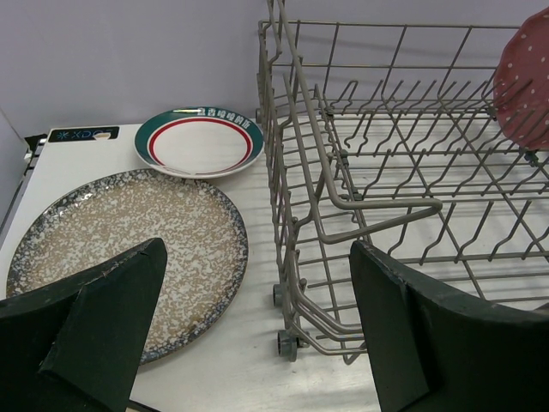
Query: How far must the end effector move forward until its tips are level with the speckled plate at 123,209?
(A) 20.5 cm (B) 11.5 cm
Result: A
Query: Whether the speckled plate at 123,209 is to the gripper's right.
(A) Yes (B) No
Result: B
